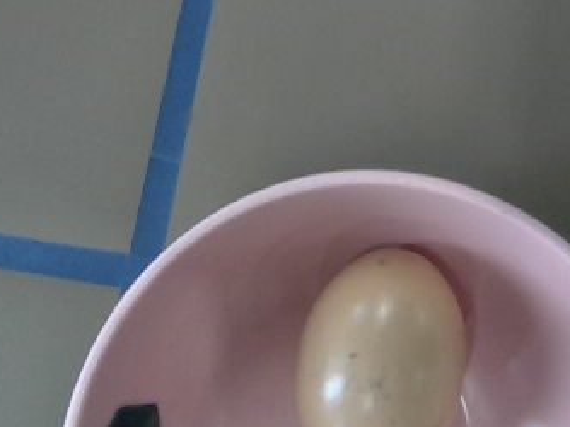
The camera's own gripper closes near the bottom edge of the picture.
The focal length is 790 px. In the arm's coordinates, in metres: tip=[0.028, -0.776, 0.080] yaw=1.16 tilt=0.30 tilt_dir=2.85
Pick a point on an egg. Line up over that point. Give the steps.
Egg: at (381, 364)
Spot straight below the gripper: (390, 398)
Error right in the picture: about -0.002 m
Error up in the picture: about 0.008 m
Picture right, in the arm's axes = (cos(yaw), sin(yaw)) = (cos(1.16), sin(1.16)) = (0.399, 0.917)
Picture up, in the arm's axes = (-sin(yaw), cos(yaw)) = (-0.917, 0.399)
Move = error right * picture right + error up * picture up = -0.002 * (0.399, 0.917) + 0.008 * (-0.917, 0.399) = (-0.008, 0.001) m
Goal = tip + move = (0.028, -0.776) + (-0.008, 0.001) = (0.020, -0.775) m
Length of the move = sqrt((-0.008)^2 + 0.001^2) = 0.008 m
Lined up before moving (within 0.02 m)? 0.008 < 0.02, so yes
